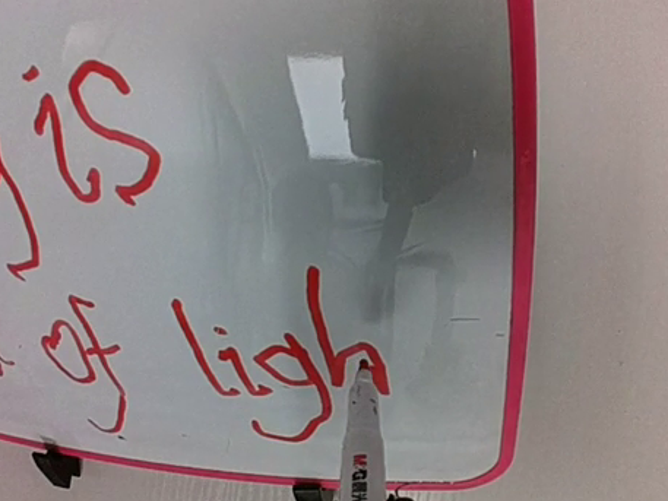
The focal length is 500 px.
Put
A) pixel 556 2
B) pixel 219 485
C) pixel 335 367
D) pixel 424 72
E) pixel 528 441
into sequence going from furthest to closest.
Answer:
pixel 556 2 > pixel 219 485 > pixel 528 441 > pixel 335 367 > pixel 424 72

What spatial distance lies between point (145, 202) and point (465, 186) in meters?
0.100

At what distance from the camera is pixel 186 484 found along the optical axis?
261 mm

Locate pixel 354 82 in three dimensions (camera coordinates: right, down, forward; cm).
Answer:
(0.5, -4.4, 12.7)

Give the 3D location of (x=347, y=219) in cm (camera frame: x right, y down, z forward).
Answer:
(0.4, -0.9, 14.9)

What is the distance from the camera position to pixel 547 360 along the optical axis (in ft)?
0.779

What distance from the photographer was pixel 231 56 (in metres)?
0.127

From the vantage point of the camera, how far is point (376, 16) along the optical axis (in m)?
0.117

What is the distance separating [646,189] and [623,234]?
3.2 centimetres

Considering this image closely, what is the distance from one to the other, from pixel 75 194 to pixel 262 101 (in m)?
0.077

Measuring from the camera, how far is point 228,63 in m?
0.128

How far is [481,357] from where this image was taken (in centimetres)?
17.0

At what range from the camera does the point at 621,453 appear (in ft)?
0.717

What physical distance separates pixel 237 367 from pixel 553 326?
0.521ft

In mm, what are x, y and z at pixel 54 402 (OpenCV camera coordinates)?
(-148, 78, 229)

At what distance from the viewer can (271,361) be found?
0.608 feet

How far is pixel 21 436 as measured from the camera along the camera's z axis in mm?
260

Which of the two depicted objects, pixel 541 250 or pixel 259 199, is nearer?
pixel 259 199

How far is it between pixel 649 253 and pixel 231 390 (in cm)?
22.4

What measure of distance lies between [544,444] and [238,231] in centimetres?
18.8

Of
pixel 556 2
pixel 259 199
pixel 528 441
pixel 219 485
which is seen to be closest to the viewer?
pixel 259 199

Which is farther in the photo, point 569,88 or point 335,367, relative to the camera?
point 569,88

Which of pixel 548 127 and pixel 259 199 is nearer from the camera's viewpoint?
pixel 259 199
